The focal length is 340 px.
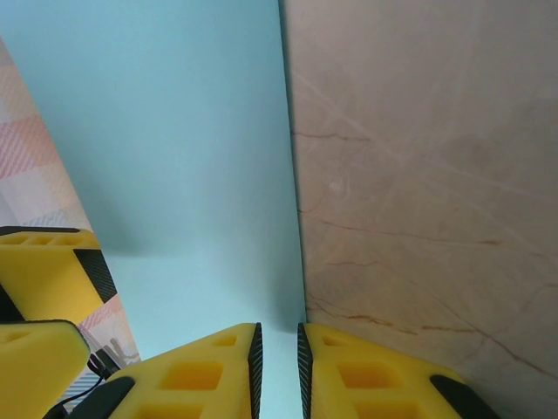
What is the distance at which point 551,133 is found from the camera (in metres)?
0.038

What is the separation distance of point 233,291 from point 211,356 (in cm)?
3.3

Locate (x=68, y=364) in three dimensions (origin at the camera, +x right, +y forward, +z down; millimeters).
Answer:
(-61, 100, 45)

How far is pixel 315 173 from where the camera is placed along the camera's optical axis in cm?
6.6

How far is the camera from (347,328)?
0.263 feet

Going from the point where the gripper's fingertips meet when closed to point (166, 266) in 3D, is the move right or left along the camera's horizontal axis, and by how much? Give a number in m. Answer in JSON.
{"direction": "left", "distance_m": 0.039}

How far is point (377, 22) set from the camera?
0.046m

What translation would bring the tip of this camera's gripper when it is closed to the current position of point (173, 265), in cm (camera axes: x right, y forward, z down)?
(-3.6, 2.3, -1.6)

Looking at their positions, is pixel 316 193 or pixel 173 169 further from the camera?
pixel 173 169

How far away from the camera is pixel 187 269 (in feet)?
0.368

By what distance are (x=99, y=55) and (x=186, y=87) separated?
3.1 cm

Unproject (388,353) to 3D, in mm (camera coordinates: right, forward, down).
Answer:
(24, 71, 30)

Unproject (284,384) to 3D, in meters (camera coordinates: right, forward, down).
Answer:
(0.003, 0.114, 0.058)

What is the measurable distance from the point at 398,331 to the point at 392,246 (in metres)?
0.020

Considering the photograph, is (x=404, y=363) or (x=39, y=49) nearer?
(x=404, y=363)

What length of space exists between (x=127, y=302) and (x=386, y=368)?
12.1 cm

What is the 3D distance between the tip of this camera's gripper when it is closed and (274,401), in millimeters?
45

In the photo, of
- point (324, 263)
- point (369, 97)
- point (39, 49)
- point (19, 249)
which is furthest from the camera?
point (19, 249)

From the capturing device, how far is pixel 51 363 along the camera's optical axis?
0.317 feet

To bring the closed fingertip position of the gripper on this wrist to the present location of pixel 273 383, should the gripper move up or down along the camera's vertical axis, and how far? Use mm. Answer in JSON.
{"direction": "down", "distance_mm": 25}

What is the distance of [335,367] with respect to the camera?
6.6 centimetres

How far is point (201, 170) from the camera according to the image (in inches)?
3.40

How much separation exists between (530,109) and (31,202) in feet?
2.347

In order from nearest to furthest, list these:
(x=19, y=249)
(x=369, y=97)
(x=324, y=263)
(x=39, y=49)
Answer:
(x=369, y=97) < (x=324, y=263) < (x=39, y=49) < (x=19, y=249)

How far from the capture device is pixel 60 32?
9.3cm

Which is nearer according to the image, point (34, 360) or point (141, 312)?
point (34, 360)

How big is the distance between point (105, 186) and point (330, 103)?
91 mm
